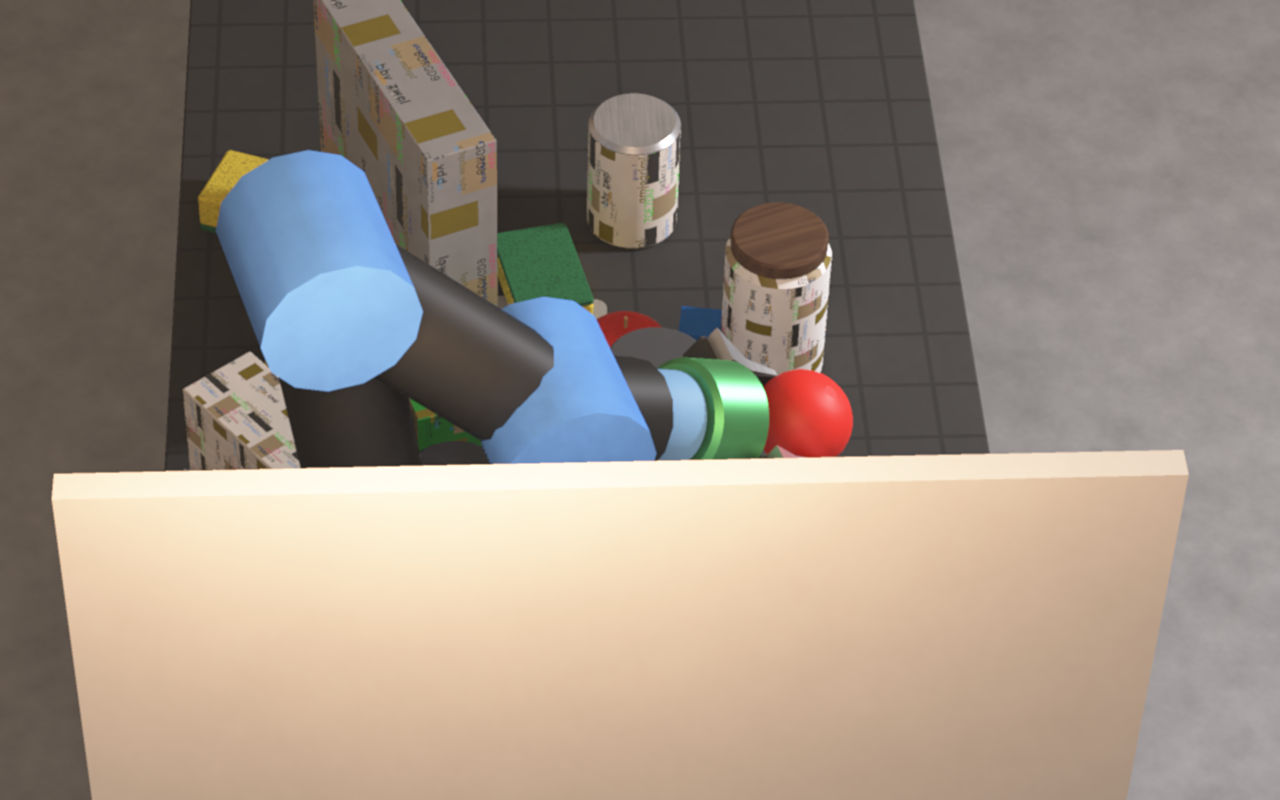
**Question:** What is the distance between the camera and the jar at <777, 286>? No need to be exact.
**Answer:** Somewhere near 2.7 metres.

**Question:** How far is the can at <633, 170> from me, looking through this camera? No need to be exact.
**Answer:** Looks like 2.9 metres.

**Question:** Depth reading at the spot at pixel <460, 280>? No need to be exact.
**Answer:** About 2.7 metres from the camera.

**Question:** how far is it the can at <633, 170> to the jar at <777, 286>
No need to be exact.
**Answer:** I get 0.2 metres.

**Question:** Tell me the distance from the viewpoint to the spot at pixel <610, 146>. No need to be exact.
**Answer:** I'd say 2.9 metres.

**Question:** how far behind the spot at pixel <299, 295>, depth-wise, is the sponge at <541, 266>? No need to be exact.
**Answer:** Roughly 0.8 metres farther from the camera.

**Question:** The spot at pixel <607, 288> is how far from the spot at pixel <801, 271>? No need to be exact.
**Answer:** About 0.2 metres.

